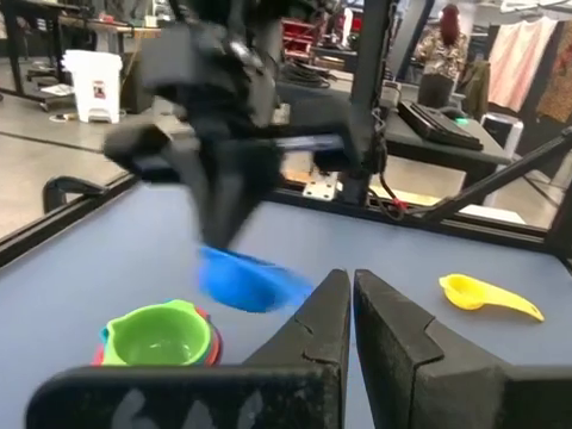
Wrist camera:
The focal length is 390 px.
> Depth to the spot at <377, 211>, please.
657 millimeters
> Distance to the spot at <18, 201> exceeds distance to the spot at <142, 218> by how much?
1701 millimeters
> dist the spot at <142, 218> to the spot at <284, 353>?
550 millimeters
